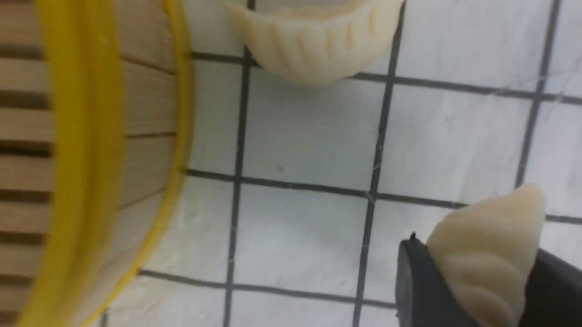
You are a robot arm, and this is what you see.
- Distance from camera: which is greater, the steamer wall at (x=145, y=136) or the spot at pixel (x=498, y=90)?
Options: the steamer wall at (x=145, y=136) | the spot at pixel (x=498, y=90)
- the spot at pixel (x=498, y=90)
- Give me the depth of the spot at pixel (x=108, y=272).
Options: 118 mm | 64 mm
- 118 mm
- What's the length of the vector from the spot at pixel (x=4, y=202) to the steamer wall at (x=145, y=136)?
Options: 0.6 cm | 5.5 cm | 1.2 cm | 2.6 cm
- 5.5 cm
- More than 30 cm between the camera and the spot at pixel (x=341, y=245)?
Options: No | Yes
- No
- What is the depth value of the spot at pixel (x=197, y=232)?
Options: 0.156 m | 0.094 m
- 0.156 m
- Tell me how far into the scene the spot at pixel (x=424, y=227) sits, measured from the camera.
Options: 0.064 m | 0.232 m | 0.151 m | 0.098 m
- 0.151 m
